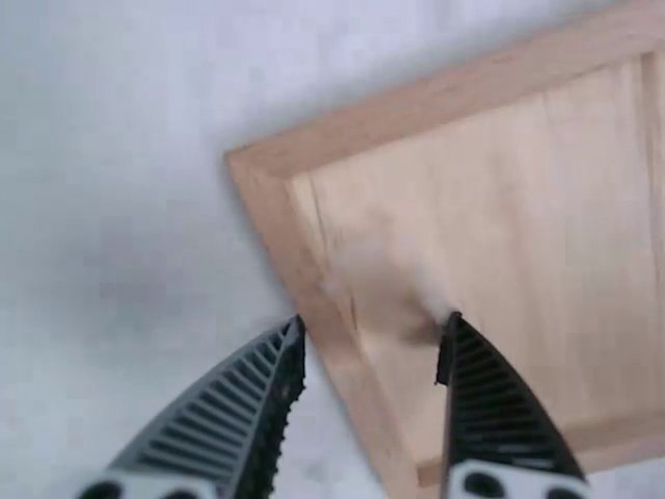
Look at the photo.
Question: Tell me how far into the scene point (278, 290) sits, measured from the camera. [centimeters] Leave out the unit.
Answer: 11.9

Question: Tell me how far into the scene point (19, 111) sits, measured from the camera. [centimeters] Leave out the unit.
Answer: 10.0

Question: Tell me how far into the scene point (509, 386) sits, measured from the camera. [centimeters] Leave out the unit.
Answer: 9.7

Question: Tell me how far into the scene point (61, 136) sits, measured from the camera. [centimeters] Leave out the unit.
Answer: 10.2

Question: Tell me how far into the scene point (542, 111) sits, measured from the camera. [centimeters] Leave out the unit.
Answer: 10.6

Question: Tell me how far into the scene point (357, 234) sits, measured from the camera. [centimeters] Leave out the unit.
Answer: 12.0

